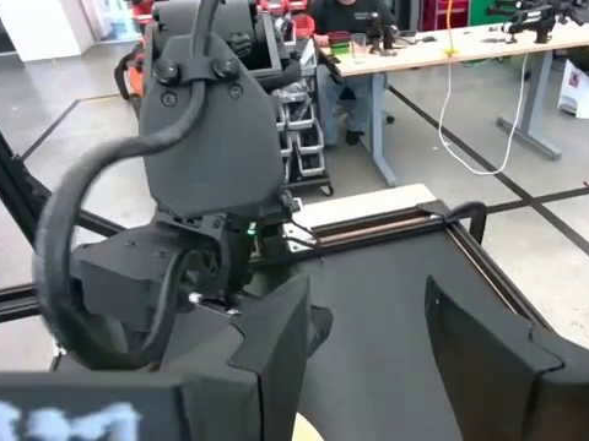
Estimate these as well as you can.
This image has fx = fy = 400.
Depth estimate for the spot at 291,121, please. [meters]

2.22 m

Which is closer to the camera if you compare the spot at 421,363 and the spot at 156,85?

The spot at 156,85

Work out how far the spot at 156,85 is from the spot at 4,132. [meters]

4.60 m

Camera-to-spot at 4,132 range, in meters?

3.88 m

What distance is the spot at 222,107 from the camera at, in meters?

0.18 m

